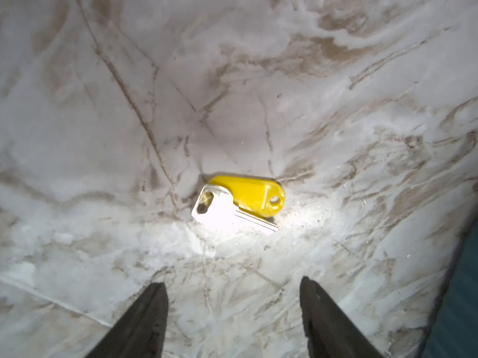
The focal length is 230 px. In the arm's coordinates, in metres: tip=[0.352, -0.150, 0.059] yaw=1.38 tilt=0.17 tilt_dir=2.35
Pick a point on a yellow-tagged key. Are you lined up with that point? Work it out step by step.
Yellow-tagged key: pixel (247, 196)
Going straight down, the gripper lands at: (227, 226)
Error right in the picture: about 0.012 m
Error up in the picture: about 0.020 m
Picture right, in the arm's axes = (cos(yaw), sin(yaw)) = (cos(1.38), sin(1.38)) = (0.190, 0.982)
Picture up, in the arm's axes = (-sin(yaw), cos(yaw)) = (-0.982, 0.190)
Move = error right * picture right + error up * picture up = 0.012 * (0.190, 0.982) + 0.020 * (-0.982, 0.190) = (-0.017, 0.016) m
New position = tip + move = (0.352, -0.150) + (-0.017, 0.016) = (0.335, -0.134) m
Distance to move = sqrt((-0.017)^2 + 0.016^2) = 0.023 m
Lined up (within 0.02 m)? 0.023 >= 0.02, so no
